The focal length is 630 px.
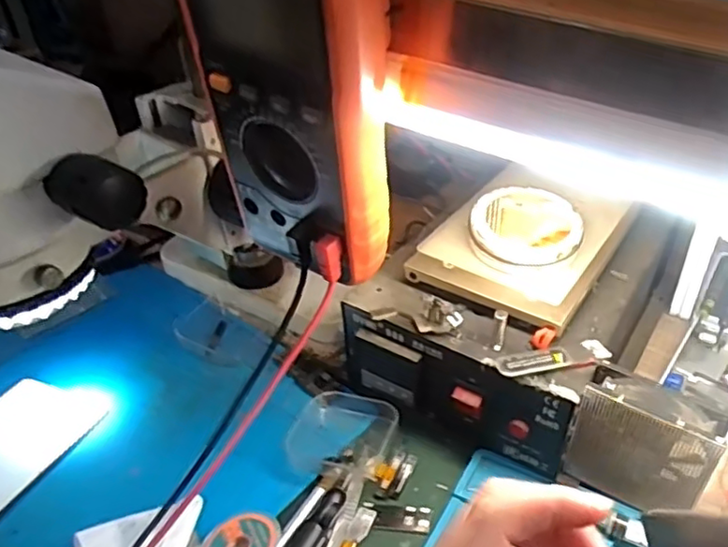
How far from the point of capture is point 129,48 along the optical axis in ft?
2.952

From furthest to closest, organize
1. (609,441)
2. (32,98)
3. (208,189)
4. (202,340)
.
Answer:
(202,340)
(208,189)
(609,441)
(32,98)

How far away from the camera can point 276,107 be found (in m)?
0.297

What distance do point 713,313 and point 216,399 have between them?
0.396 m

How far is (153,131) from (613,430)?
351 millimetres

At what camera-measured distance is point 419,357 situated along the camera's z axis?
394 millimetres

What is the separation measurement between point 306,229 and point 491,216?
0.435 ft

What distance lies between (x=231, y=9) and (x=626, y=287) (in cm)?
29.1

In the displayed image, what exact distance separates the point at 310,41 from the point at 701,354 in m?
0.387

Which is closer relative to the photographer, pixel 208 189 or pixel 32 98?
pixel 32 98

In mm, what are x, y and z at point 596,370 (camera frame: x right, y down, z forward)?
(138, 57, 355)

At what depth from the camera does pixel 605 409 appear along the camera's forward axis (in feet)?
1.111

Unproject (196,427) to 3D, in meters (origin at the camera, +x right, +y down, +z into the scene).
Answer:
(-0.116, 0.111, 0.476)

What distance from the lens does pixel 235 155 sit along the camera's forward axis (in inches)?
13.39

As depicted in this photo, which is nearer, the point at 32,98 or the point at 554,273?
the point at 32,98

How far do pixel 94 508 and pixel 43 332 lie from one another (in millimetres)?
156

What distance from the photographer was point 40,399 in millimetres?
481

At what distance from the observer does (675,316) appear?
19.60 inches

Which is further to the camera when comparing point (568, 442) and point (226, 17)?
point (568, 442)

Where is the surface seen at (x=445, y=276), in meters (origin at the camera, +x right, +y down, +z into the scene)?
(0.055, 0.003, 0.410)

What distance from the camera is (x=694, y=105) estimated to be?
0.451m

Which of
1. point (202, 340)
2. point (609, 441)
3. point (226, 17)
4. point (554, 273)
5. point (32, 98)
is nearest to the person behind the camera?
point (226, 17)

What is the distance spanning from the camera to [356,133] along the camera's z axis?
29.0cm
